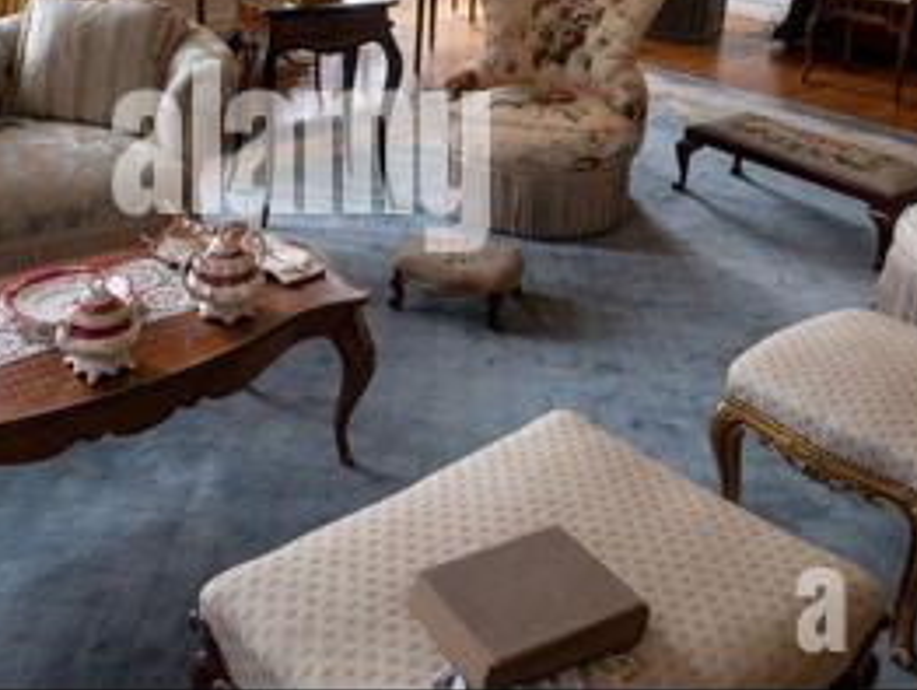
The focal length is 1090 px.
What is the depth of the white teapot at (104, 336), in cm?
197.0
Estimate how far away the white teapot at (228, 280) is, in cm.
217.2
